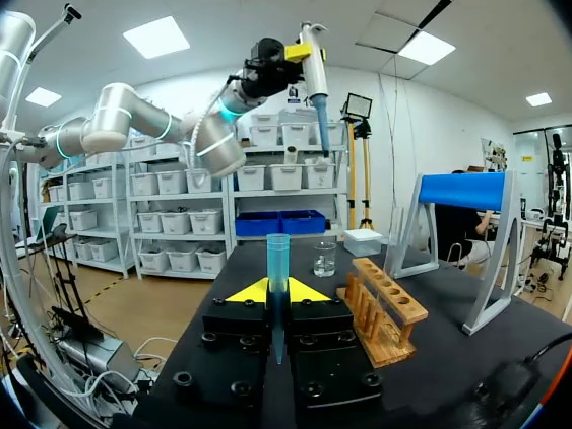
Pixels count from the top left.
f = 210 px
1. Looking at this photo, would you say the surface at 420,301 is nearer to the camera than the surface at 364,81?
yes
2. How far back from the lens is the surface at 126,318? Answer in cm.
about 125 centimetres
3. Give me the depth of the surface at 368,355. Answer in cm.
about 24 centimetres
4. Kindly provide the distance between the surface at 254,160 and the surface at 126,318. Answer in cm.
about 210 centimetres
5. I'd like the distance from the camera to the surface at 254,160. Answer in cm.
about 236 centimetres
